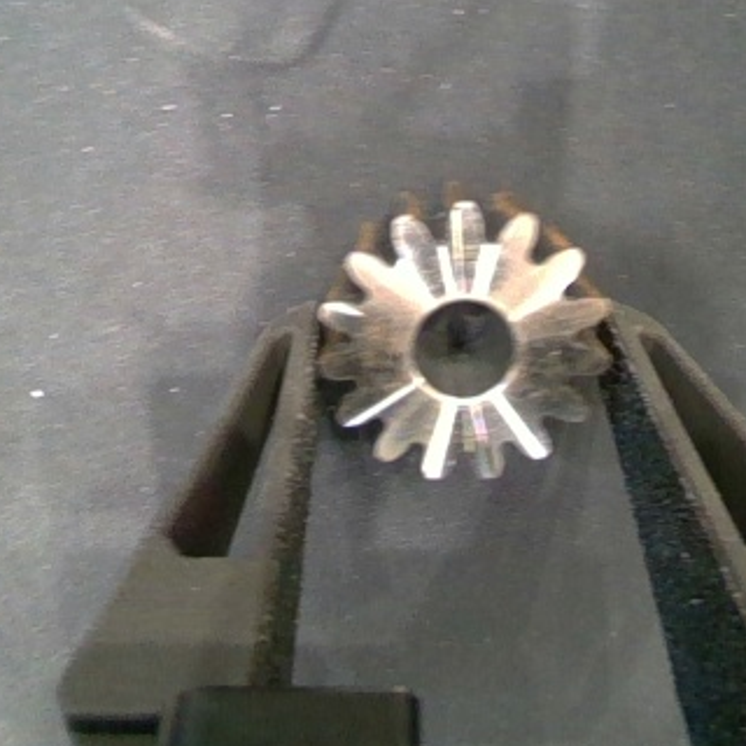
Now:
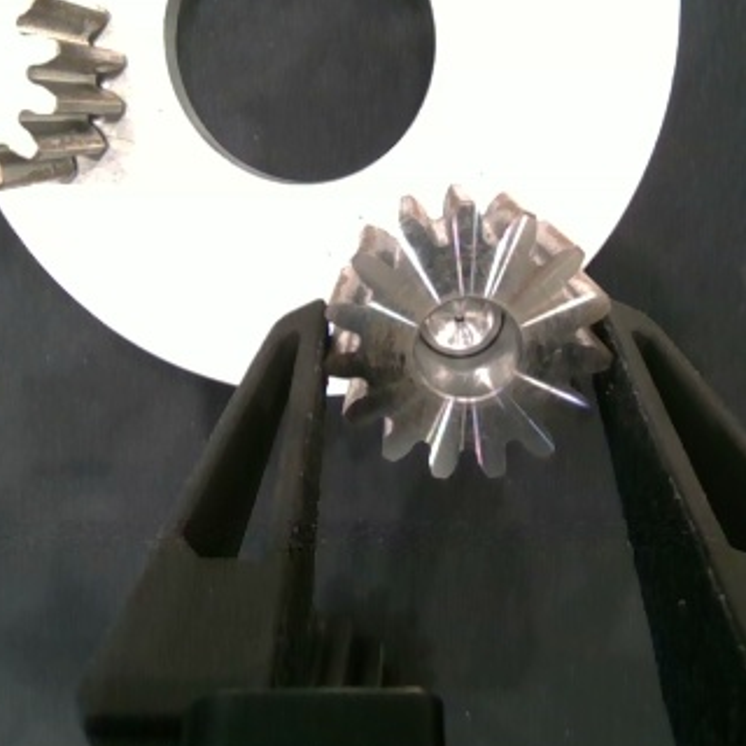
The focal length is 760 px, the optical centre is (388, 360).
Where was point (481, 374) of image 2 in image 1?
moved
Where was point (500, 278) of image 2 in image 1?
moved
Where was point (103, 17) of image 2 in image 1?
out of view
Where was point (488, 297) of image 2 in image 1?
moved
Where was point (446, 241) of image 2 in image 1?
moved
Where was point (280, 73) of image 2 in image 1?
out of view
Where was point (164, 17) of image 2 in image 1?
out of view
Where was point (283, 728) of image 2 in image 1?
on the gripper
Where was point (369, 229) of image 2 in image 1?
moved
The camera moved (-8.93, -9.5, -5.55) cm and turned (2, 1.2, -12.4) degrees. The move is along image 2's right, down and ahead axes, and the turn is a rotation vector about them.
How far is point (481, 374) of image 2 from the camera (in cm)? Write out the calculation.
In image 1: it moved, so can't triangulate
Estimated depth ≈ 10.7 cm
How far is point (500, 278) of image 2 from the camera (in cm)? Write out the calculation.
In image 1: it moved, so can't triangulate
Estimated depth ≈ 10.2 cm
